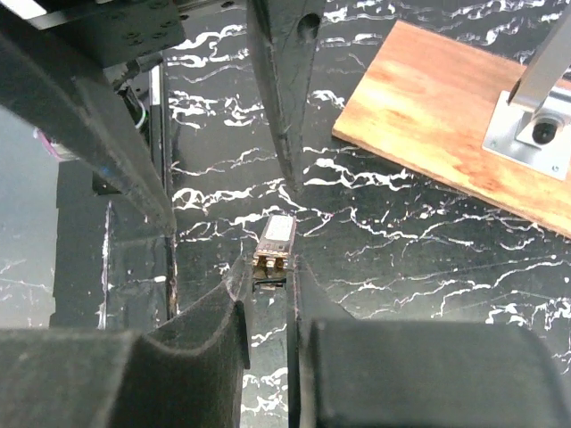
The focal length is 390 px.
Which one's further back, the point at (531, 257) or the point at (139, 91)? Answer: The point at (139, 91).
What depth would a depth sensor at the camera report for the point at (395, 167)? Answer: 46.6 centimeters.
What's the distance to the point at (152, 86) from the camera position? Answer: 52.4 centimeters.
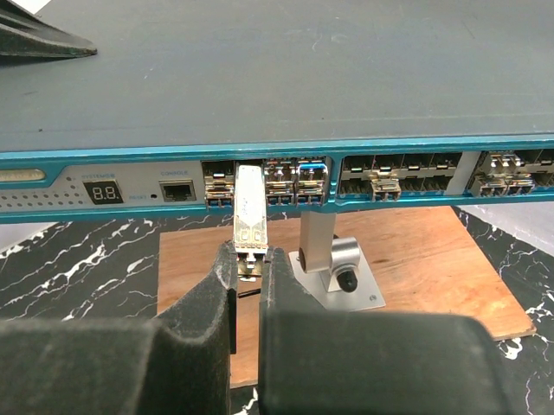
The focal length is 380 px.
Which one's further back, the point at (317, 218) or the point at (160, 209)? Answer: The point at (317, 218).
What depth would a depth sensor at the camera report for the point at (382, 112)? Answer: 18.7 centimeters.
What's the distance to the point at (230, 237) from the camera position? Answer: 52.0 centimeters.
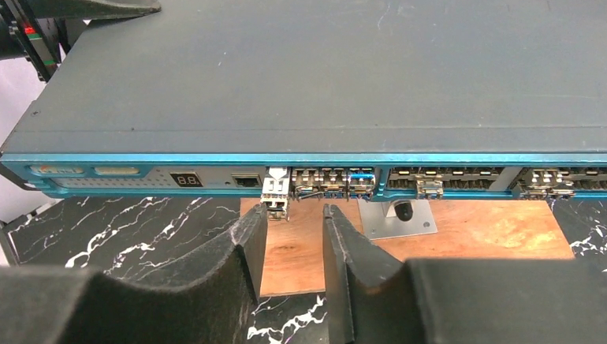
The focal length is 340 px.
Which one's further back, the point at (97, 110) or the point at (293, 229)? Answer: The point at (293, 229).
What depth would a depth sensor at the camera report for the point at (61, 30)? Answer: 26.9 centimeters.
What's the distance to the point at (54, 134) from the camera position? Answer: 19.4 centimeters.
